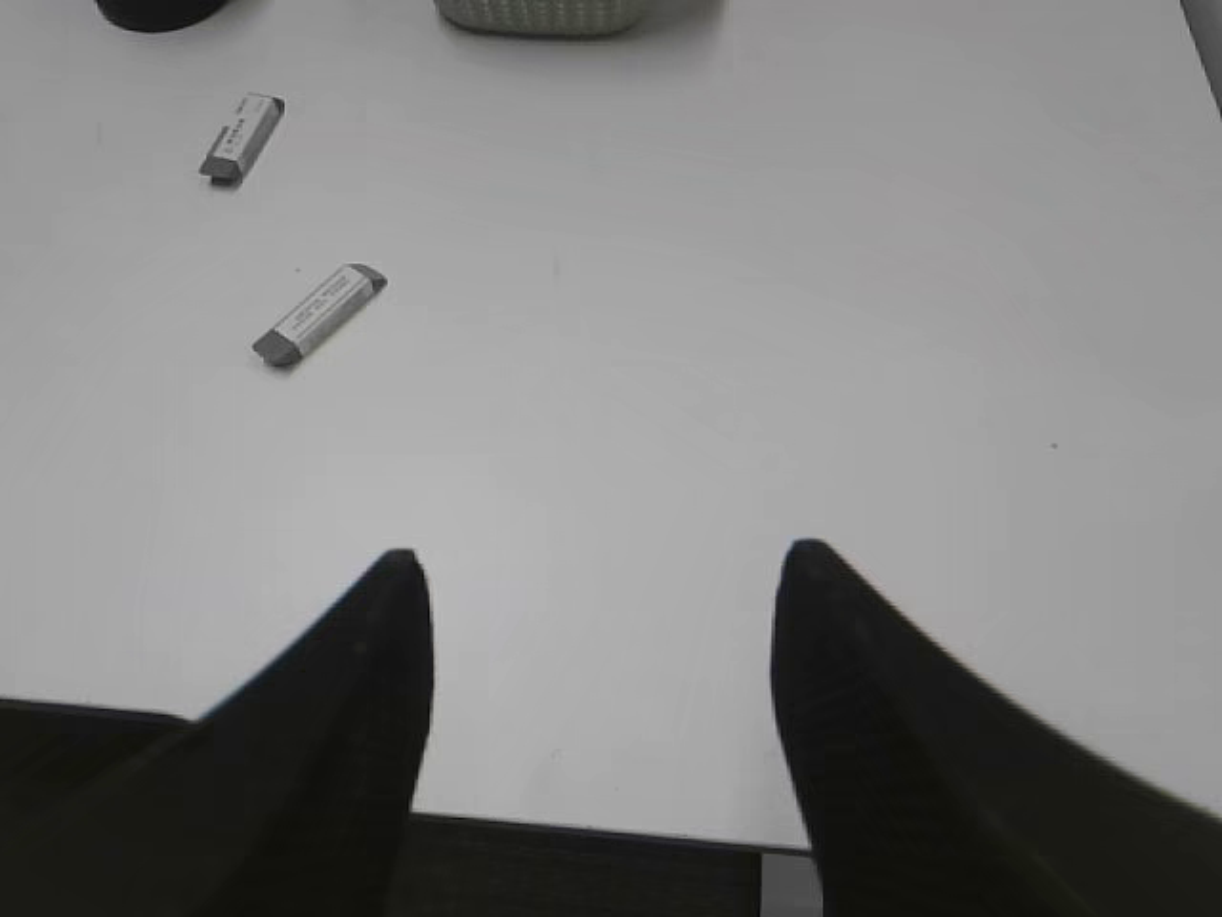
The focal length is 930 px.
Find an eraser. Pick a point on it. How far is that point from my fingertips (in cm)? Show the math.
Where the fingertips would meet: pixel (605, 620), depth ≈ 12.1 cm
Eraser: pixel (354, 285), depth ≈ 41.1 cm
Ahead = object depth − fingertip depth = 41.1 − 12.1 = 29.0 cm
Right of the fingertips ≈ -11.3 cm
Down from the fingertips ≈ -8.6 cm
Straight-line distance = √(ahead² + right² + down²) = √(29.0² + (-11.3)² + (-8.6)²) = 32.3 cm
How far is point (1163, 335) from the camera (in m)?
0.404
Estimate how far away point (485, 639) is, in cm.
33.9
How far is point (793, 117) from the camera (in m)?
0.475
